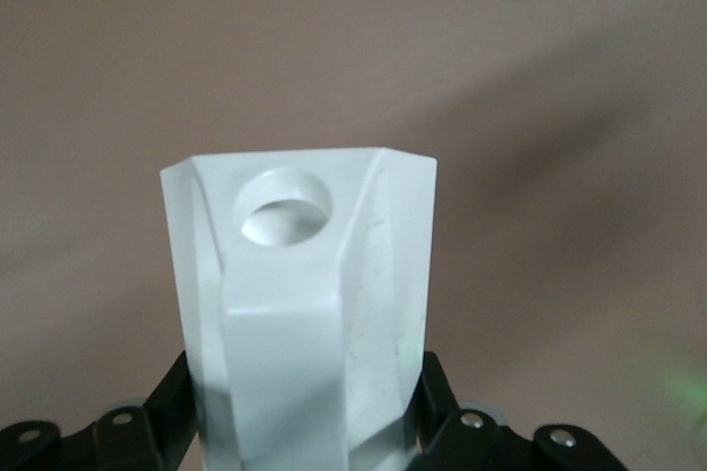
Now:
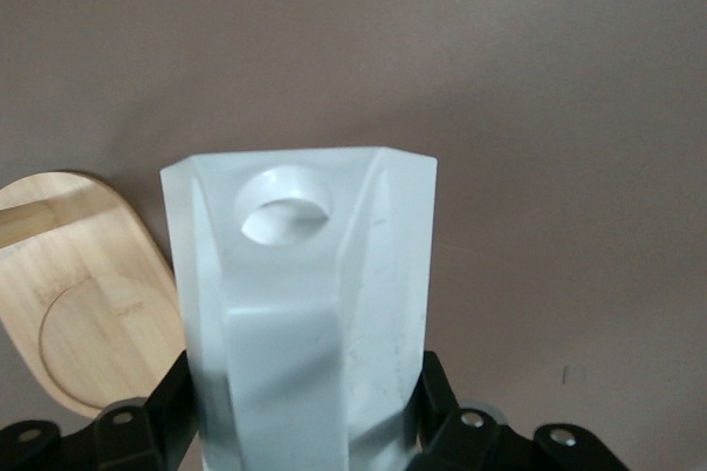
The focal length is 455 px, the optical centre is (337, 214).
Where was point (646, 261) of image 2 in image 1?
hidden
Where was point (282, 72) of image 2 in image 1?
out of view
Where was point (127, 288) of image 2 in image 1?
out of view
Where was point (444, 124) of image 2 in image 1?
[146, 237]
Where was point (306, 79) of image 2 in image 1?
[16, 202]
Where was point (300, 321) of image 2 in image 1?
moved
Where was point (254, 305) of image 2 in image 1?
moved
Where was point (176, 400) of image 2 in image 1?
on the gripper
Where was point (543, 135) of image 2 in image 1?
hidden
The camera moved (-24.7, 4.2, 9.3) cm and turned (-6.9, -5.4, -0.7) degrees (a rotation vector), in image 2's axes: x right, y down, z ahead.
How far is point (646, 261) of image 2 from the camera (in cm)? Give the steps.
Match in image 1: hidden, so can't triangulate
Depth by eye ≈ 44.4 cm
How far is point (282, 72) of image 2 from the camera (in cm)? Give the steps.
Match in image 1: out of view, so can't triangulate
Depth by eye ≈ 37.2 cm
